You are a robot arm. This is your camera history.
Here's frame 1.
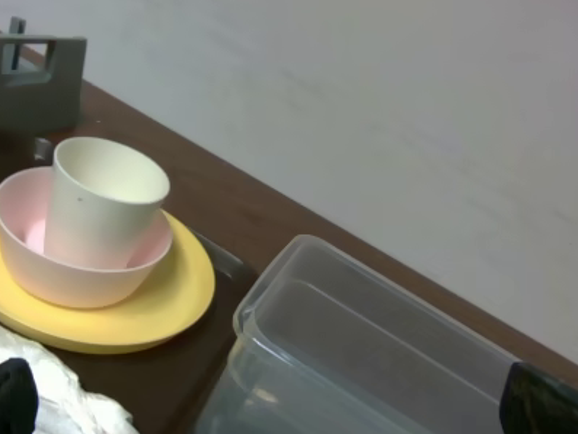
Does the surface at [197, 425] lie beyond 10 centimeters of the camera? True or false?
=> True.
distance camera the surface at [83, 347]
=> 27.5 centimeters.
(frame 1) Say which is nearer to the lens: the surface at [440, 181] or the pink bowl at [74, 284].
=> The pink bowl at [74, 284].
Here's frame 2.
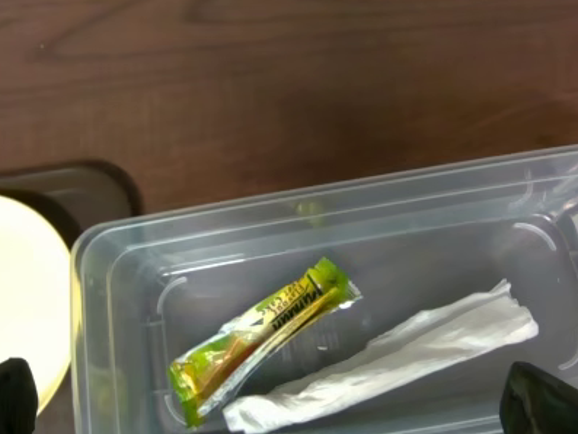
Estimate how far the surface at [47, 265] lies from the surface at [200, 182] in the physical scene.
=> 12.7 centimeters.
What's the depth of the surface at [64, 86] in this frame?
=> 38.9 centimeters.
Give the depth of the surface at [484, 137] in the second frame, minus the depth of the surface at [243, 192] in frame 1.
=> -21.7 centimeters.
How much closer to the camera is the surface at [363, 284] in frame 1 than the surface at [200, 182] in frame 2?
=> 5.0 centimeters.
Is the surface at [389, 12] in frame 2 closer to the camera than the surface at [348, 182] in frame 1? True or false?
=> True.
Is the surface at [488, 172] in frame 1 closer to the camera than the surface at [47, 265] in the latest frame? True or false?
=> False.
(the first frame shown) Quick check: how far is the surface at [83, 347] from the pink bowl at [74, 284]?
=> 3.8 centimeters.
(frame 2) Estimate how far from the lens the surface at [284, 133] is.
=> 37.3 centimeters.
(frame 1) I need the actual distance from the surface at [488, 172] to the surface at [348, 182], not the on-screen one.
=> 16.4 centimeters.
